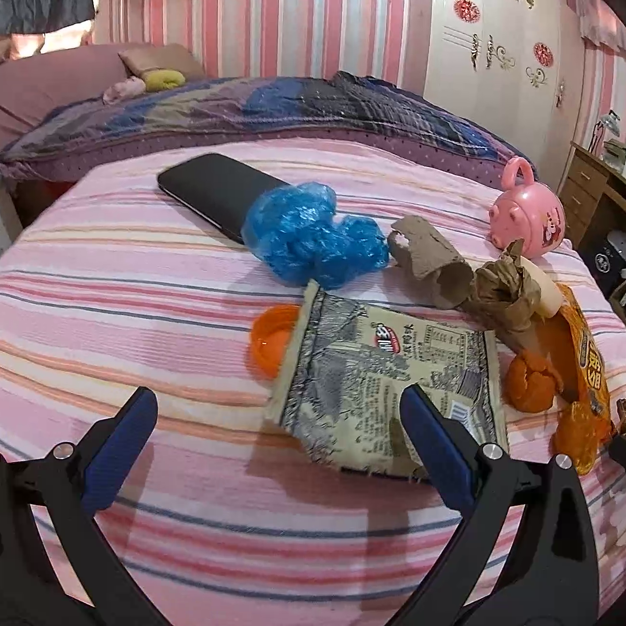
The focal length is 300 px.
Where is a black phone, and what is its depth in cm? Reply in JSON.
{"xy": [219, 188], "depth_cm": 25.1}
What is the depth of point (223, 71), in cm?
202.3
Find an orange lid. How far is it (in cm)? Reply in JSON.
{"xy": [272, 327], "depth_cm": 15.9}
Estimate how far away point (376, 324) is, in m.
0.151
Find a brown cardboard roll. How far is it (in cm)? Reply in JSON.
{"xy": [420, 248], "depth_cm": 16.4}
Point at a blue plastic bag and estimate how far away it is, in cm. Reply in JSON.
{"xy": [291, 231], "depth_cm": 16.5}
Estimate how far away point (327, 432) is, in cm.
10.4
